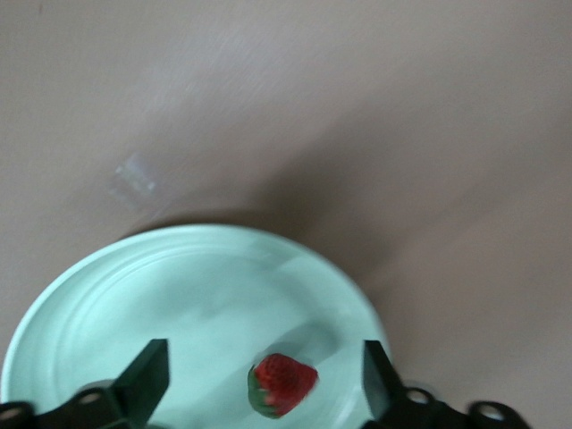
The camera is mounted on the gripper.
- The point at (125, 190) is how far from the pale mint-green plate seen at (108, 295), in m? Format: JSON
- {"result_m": 0.054}
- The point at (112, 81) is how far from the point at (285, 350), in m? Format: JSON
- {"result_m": 0.165}
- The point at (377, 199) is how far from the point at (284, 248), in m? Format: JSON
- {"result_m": 0.060}
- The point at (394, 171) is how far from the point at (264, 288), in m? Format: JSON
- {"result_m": 0.094}
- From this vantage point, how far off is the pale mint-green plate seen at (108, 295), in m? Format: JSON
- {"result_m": 0.175}
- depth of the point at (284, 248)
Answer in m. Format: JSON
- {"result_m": 0.168}
